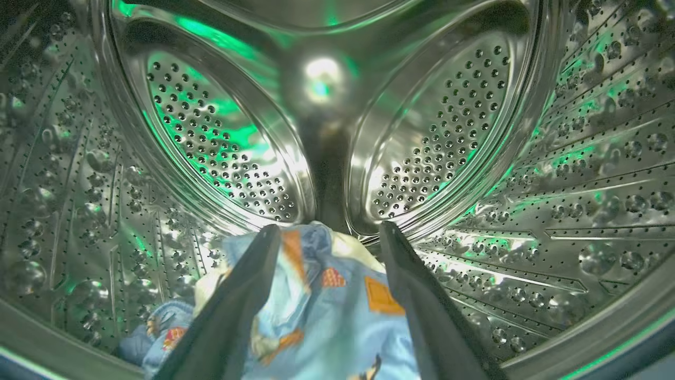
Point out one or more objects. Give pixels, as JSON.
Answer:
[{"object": "clothes", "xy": [327, 312]}, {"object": "steel drum", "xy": [580, 184]}]

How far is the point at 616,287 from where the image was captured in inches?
8.18

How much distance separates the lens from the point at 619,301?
208 millimetres
